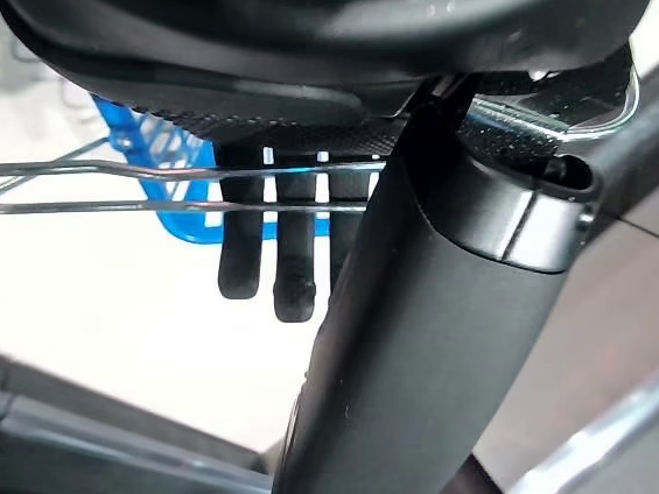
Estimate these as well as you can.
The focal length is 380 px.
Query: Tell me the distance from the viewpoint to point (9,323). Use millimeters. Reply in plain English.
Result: The estimated depth of point (9,323) from the camera is 667 mm.
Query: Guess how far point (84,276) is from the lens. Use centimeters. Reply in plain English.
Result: The range from the camera to point (84,276) is 67.5 cm.
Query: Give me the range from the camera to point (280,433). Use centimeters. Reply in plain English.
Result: In camera coordinates, point (280,433) has a depth of 122.0 cm.
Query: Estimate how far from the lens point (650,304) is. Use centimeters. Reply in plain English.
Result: Looking through the camera, point (650,304) is about 93.6 cm away.
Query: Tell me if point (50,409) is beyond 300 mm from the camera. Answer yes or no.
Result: yes
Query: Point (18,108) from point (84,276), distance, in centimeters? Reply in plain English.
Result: The distance separating point (18,108) and point (84,276) is roughly 29.2 cm.
